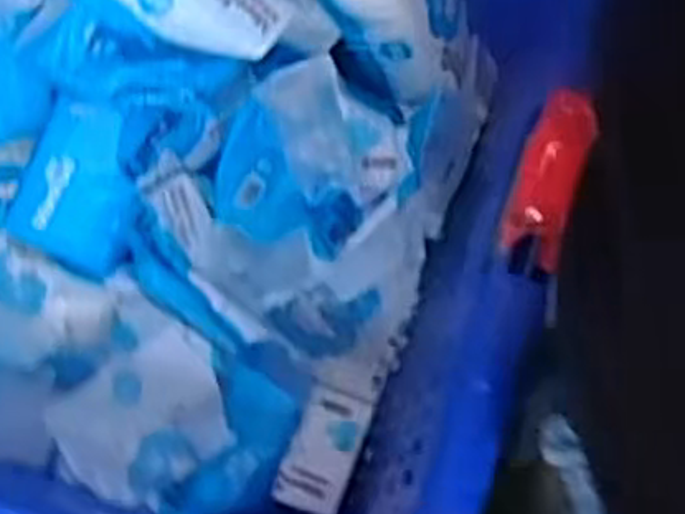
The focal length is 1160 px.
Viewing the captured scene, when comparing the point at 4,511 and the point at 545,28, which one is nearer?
the point at 4,511

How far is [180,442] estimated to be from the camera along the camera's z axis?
711 millimetres

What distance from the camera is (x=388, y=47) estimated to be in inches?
30.31

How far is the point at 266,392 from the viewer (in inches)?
27.55

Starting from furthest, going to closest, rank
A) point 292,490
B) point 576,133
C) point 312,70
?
point 292,490, point 312,70, point 576,133

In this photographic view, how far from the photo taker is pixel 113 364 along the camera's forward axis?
0.73m

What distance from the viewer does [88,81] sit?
28.27 inches

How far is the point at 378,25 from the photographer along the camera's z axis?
2.429ft

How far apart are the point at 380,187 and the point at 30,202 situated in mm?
243

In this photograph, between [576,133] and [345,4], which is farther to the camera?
[345,4]

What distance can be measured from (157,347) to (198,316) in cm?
3.7

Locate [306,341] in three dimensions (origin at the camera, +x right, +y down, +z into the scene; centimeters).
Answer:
(-2.6, 6.0, 82.3)

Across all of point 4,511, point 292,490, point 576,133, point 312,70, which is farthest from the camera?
point 292,490

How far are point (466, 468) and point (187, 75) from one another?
1.076 ft

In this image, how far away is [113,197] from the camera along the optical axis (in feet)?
2.50

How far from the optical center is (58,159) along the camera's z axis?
2.473 ft

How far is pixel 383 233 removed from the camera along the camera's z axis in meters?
0.71

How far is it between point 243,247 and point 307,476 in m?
0.19

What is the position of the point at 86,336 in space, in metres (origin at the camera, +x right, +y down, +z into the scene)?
(-0.165, 0.051, 0.738)

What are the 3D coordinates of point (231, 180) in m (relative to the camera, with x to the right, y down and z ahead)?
(-0.071, -0.049, 0.741)

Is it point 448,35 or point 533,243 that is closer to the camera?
point 533,243

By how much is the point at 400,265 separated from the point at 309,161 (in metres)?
0.10

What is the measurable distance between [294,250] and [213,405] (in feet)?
0.35
